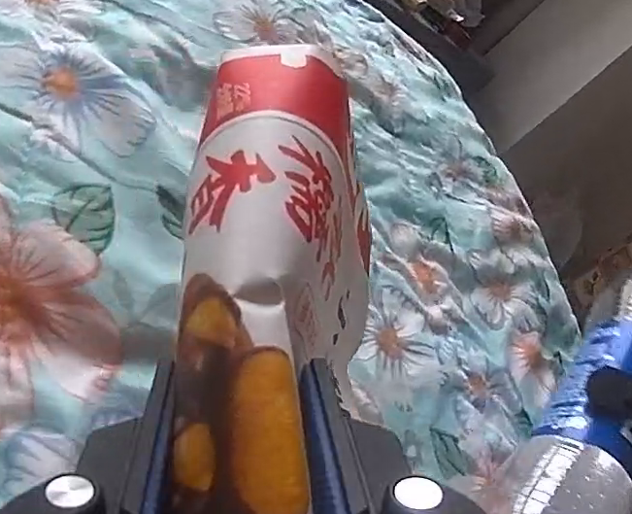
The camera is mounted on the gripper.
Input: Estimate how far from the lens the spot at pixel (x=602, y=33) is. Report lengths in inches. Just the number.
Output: 51.9
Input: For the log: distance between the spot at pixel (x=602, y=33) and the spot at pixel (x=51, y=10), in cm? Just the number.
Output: 145.1
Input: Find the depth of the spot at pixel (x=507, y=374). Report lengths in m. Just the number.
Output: 0.337
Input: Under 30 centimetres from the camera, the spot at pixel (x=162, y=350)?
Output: yep
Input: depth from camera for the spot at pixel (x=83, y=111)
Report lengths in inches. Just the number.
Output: 8.5
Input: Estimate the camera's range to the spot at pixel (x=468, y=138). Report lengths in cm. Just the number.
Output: 47.9
